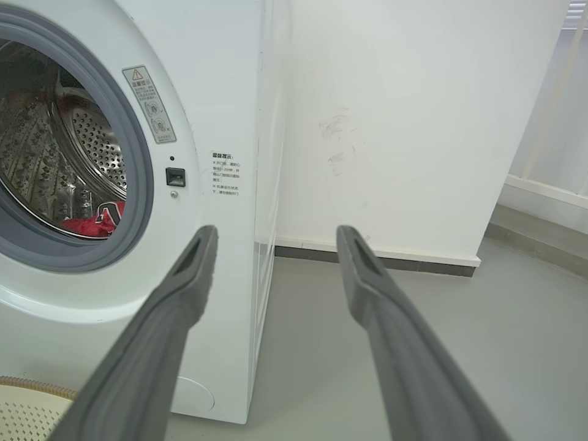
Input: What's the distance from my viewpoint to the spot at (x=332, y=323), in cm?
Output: In camera coordinates, the spot at (x=332, y=323) has a depth of 83.5 cm.
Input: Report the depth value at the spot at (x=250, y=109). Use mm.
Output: From the lens, the spot at (x=250, y=109) is about 297 mm away.
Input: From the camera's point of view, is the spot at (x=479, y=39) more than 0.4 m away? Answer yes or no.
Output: yes
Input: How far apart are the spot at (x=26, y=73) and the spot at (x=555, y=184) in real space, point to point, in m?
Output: The segment joining the spot at (x=26, y=73) and the spot at (x=555, y=184) has a length of 1.864 m.
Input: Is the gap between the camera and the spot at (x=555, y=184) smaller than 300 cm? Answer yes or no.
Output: yes
